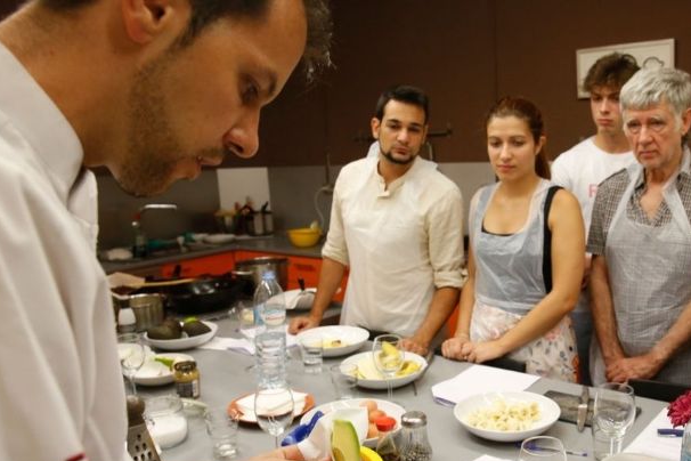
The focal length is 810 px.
Please tell me the depth of the halved avocado at (344, 459) as seen from the camera. (in feet) A rough figure will do.
=> About 4 ft.
How far is the white ceramic plate at (509, 398) to the halved avocado at (344, 459) in feet? A rough figure will do.
=> About 2 ft.
Which lies at the greater depth: the drinking glass at (611, 419) or the plastic water bottle with blue label at (269, 320)?
=> The plastic water bottle with blue label.
Work out which of the stainless steel grater at (140, 436) and the white ceramic plate at (509, 398) is closer to the camera.
=> The stainless steel grater.
